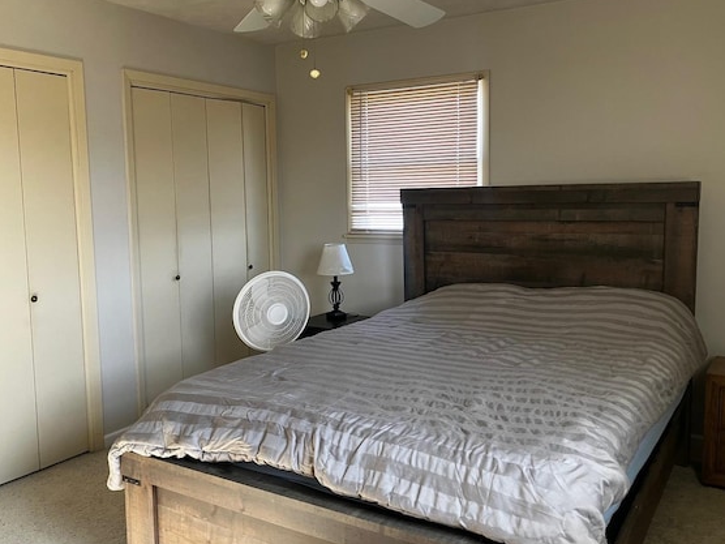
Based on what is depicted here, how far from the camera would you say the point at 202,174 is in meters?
4.17

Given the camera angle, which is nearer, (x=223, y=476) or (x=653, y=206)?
(x=223, y=476)

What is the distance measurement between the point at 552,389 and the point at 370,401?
63 cm

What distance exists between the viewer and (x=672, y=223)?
331cm

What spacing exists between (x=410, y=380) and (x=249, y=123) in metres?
2.72

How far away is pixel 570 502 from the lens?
5.26ft

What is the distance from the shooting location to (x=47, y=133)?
3.29 meters

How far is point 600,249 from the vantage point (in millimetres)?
3508

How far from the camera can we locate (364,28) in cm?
422

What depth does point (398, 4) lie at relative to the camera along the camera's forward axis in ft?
7.50

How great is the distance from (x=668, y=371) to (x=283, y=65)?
3273 mm

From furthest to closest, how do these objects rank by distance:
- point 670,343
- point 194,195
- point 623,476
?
point 194,195 > point 670,343 > point 623,476

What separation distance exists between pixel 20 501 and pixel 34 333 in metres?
0.80

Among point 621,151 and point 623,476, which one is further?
point 621,151

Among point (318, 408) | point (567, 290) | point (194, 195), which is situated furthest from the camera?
point (194, 195)

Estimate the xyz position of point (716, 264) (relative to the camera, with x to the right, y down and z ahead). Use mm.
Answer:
(1780, -39, 3364)

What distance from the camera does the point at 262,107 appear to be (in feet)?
15.2

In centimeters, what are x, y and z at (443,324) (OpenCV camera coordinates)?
(41, 27, 337)

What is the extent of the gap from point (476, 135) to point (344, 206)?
1.04 m

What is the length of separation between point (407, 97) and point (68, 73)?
199 cm

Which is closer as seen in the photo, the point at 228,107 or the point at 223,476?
the point at 223,476

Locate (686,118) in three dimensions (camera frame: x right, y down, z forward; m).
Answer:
(1.64, -0.78, 3.39)

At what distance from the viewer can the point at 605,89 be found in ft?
11.7
